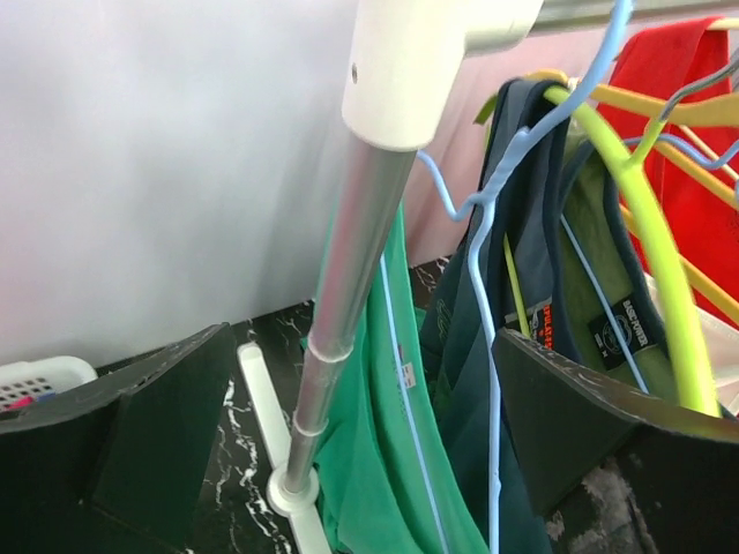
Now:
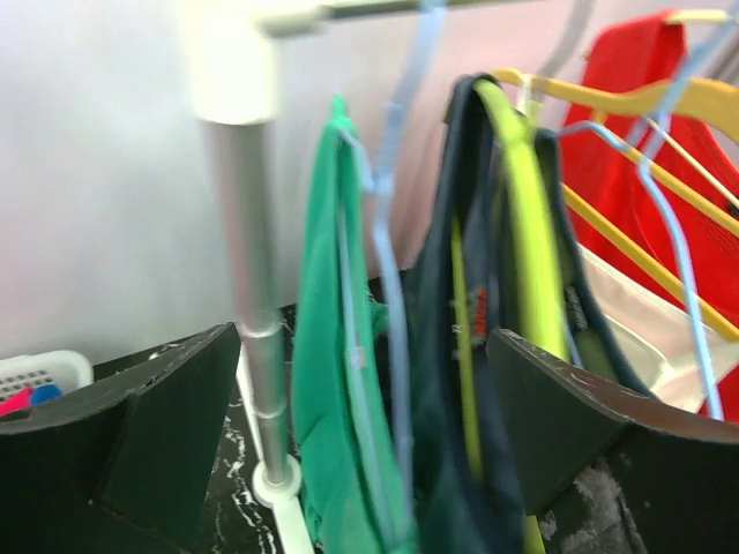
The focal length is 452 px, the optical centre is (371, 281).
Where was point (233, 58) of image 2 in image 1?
[422, 75]
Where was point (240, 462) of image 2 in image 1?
[253, 469]
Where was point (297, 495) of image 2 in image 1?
[315, 504]
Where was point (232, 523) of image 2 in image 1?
[247, 533]
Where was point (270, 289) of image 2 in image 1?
[357, 313]
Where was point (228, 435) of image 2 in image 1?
[238, 441]
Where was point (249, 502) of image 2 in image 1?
[264, 511]
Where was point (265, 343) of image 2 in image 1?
[336, 366]
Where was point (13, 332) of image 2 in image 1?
[8, 337]
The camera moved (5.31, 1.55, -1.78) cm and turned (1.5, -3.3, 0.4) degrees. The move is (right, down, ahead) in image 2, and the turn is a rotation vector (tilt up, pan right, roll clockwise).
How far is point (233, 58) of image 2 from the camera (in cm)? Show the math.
Same point in image 1: (422, 75)
Lens distortion: small
Corrected for the turn = (422, 75) rotated by (-1.5, 3.3, -0.4) degrees = (446, 87)
Shift in x = 446 − 233 = 213 px
Pixels from centre = 446 − 371 = 75 px
Depth = (focal length × move right − pixels from centre × move ahead) ÷ shift = (452 × 5.31 − 75 × (-1.78)) ÷ 213 = (2400.12 − (-133.5)) ÷ 213 = 2533.62 ÷ 213 = 11.9 cm
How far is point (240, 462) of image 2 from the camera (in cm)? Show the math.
Same point in image 1: (253, 469)
Lens distortion: small
Corrected for the turn = (253, 469) rotated by (-1.5, 3.3, -0.4) degrees = (281, 481)
Shift in x = 281 − 240 = 41 px
Pixels from centre = 281 − 371 = -90 px
Depth = (focal length × move right − pixels from centre × move ahead) ÷ shift = (452 × 5.31 − (-90) × (-1.78)) ÷ 41 = (2400.12 − 160.2) ÷ 41 = 2239.92 ÷ 41 = 54.6 cm
